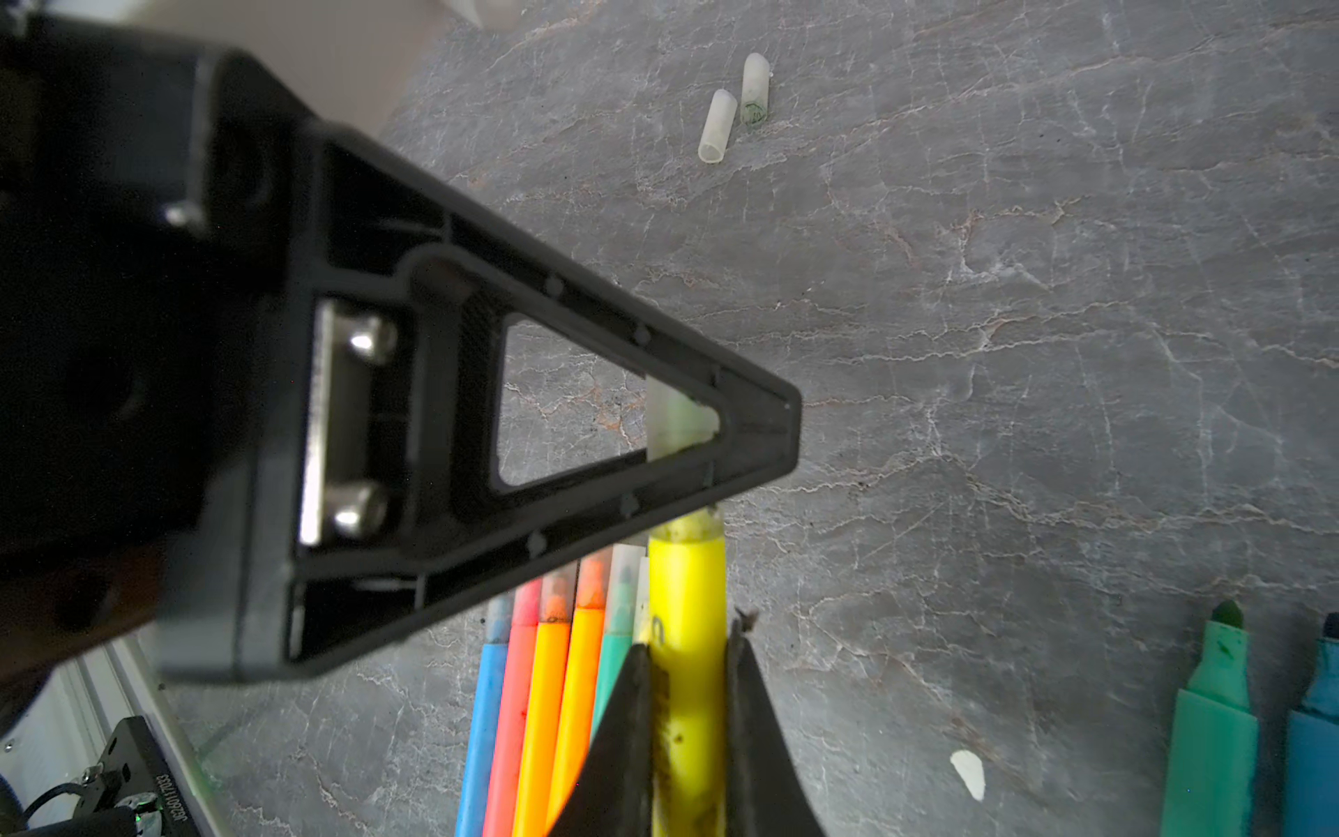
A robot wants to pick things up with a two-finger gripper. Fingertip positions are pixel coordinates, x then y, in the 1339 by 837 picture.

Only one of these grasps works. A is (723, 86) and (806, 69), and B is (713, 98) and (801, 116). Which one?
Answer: A

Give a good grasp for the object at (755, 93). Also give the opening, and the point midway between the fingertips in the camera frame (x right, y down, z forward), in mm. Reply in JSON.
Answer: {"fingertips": [[759, 45], [762, 148]], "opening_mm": 76, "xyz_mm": [43, -167, 275]}

